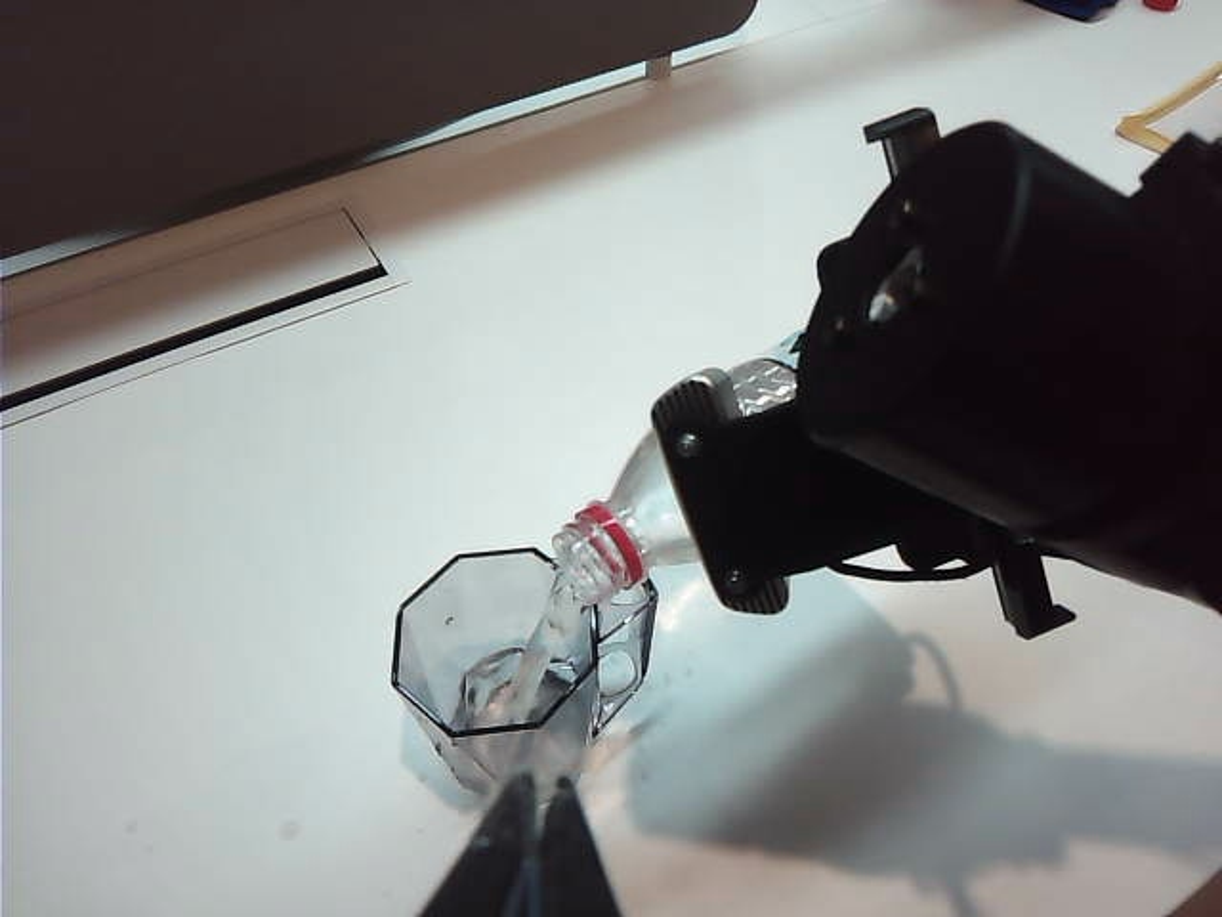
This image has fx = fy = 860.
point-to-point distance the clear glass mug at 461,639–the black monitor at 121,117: 451 millimeters
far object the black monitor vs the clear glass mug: the black monitor
